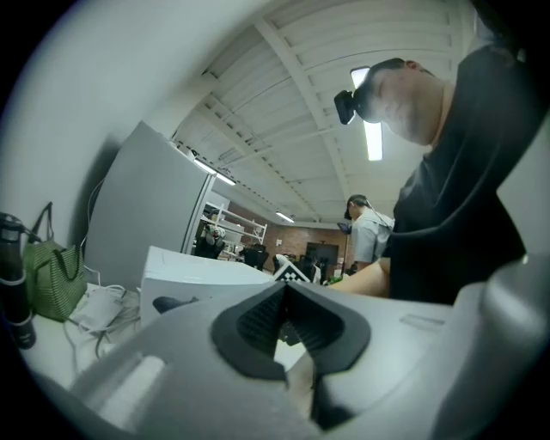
The distance from the camera to the point at (356, 186) comes out to 2.76 metres.
The z-distance from the camera to the point at (351, 149) is 1.84 metres.
The camera is separated from the point at (322, 139) by 1.81 metres.
The camera sees the point at (209, 253) at a depth of 1.95 metres.
Measured from the camera, the closer of the point at (210, 264) and the point at (263, 173) is the point at (210, 264).
From where the picture was taken, the point at (181, 149) is about 2.49 metres away.
The direct distance between the point at (351, 149) and the point at (322, 139) works out to 0.53 metres.
